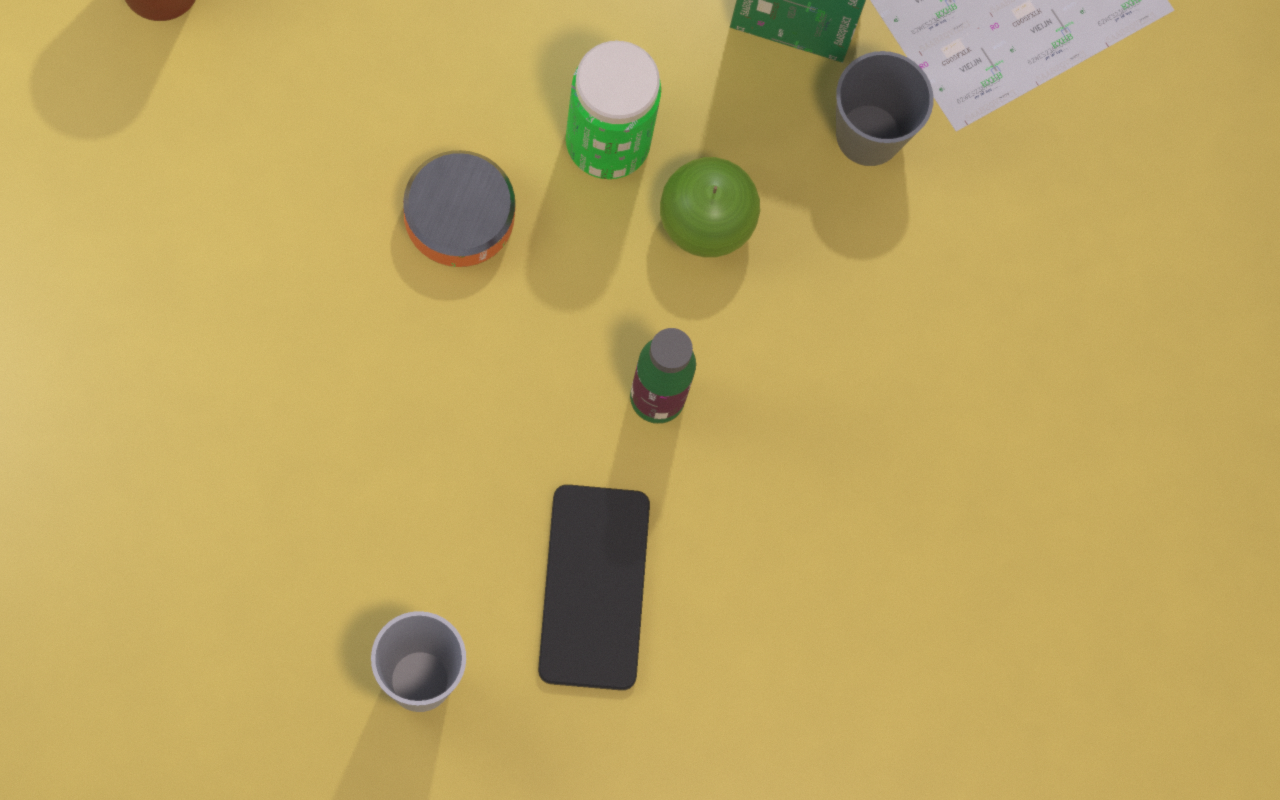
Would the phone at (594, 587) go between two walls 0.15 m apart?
Yes

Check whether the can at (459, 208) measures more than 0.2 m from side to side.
No

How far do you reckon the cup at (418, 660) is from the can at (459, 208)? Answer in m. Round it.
0.3

